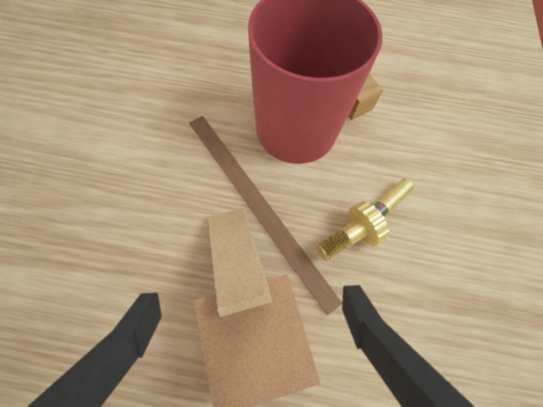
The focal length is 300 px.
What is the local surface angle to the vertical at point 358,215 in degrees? 1
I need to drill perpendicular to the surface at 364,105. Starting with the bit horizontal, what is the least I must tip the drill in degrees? 0
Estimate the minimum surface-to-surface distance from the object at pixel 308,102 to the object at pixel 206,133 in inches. 1.5
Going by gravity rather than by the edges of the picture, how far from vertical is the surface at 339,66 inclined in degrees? 2
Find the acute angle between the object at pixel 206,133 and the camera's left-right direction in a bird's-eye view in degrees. 55
